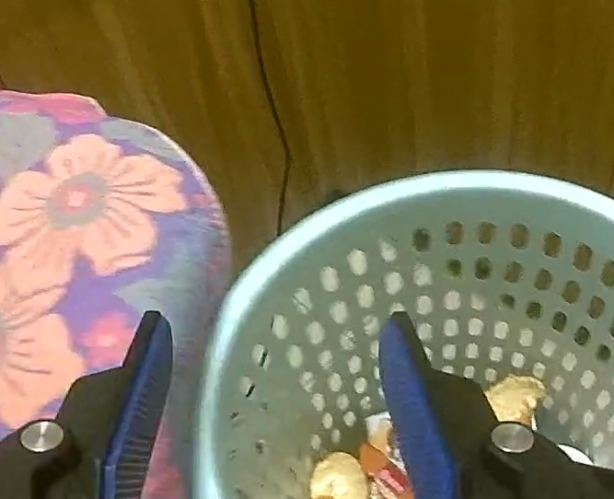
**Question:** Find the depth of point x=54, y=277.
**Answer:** That's 24.8 cm.

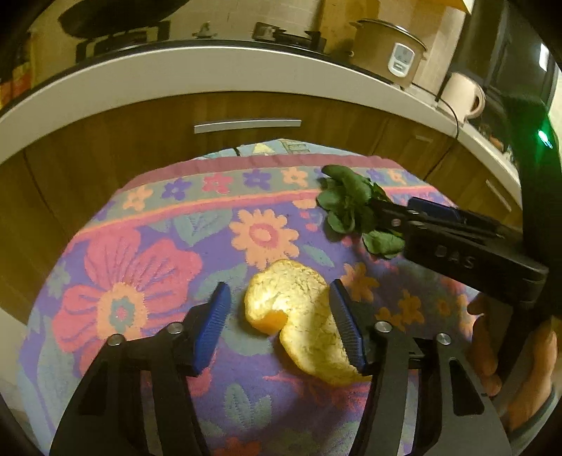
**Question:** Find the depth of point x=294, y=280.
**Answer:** That's 11.9 cm.

